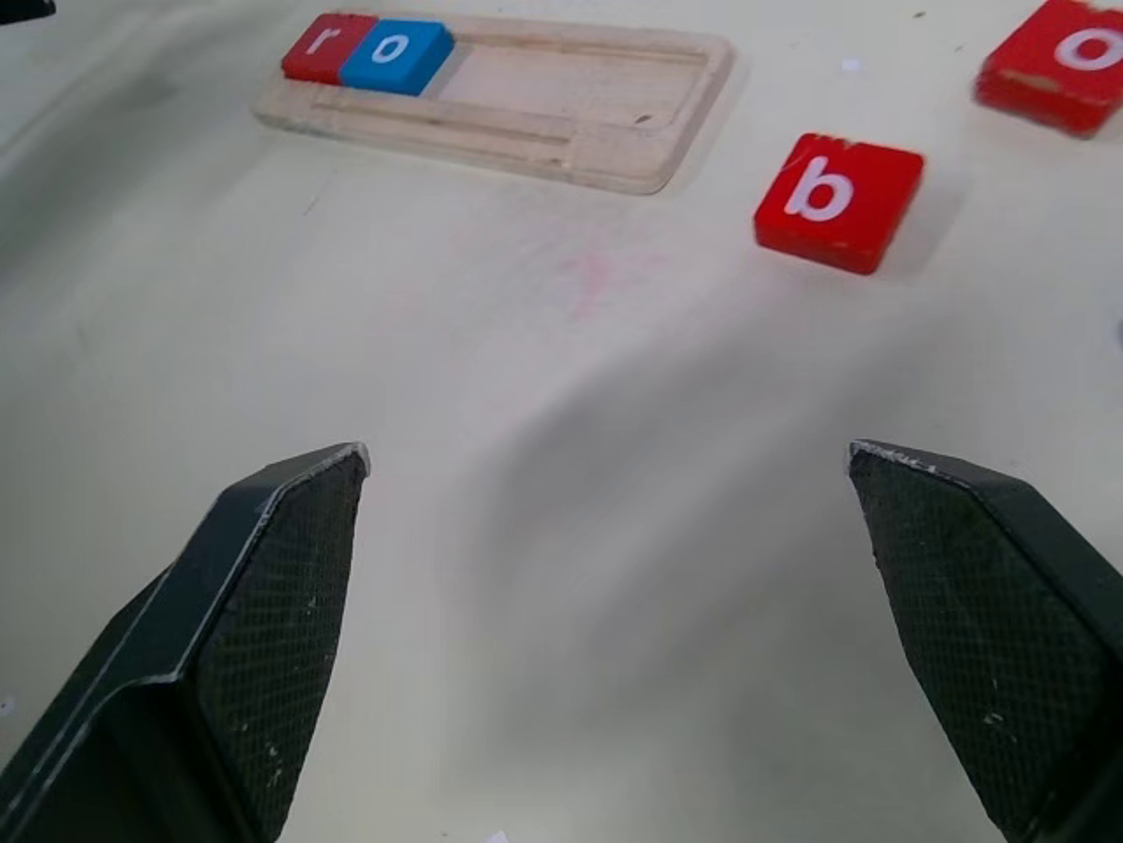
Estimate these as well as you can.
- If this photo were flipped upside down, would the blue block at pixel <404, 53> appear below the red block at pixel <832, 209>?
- Yes.
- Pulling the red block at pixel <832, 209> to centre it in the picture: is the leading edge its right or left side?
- Left.
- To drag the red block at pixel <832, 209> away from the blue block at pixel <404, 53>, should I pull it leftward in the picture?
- No.
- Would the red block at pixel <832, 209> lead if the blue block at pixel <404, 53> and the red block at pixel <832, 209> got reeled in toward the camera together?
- Yes.
